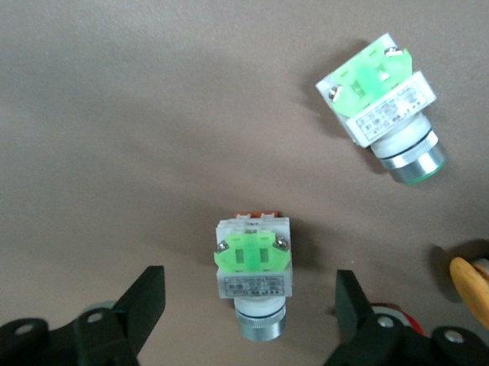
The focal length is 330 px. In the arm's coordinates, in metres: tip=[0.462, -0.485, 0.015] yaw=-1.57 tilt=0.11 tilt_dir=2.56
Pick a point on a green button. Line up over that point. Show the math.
Green button: at (252, 275)
Where the gripper would land: (250, 291)
Gap right in the image ≈ 0.002 m
Gap up in the image ≈ 0.014 m
Image right, in the arm's axes = (cos(yaw), sin(yaw)) = (cos(-1.57), sin(-1.57)) = (0.001, -1.000)
Image up, in the arm's axes = (-sin(yaw), cos(yaw)) = (1.000, 0.001)
Move = gap right × image right + gap up × image up = 0.002 × (0.001, -1.000) + 0.014 × (1.000, 0.001) = (0.014, -0.002) m
New position = tip + move = (0.462, -0.485) + (0.014, -0.002) = (0.476, -0.487) m
Distance to move = √(0.014² + (-0.002)²) = 0.014 m
Lined up before moving (within 0.02 m)? 0.014 < 0.02, so yes
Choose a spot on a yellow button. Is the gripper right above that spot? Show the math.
Yellow button: at (482, 295)
Where the gripper would land: (250, 291)
Gap right in the image ≈ 0.111 m
Gap up in the image ≈ 0.002 m
Image right, in the arm's axes = (cos(yaw), sin(yaw)) = (cos(-1.57), sin(-1.57)) = (0.001, -1.000)
Image up, in the arm's axes = (-sin(yaw), cos(yaw)) = (1.000, 0.001)
Move = gap right × image right + gap up × image up = 0.111 × (0.001, -1.000) + 0.002 × (1.000, 0.001) = (0.002, -0.111) m
New position = tip + move = (0.462, -0.485) + (0.002, -0.111) = (0.464, -0.596) m
Distance to move = √(0.002² + (-0.111)²) = 0.111 m
Lined up (within 0.02 m)? 0.111 ≥ 0.02, so no
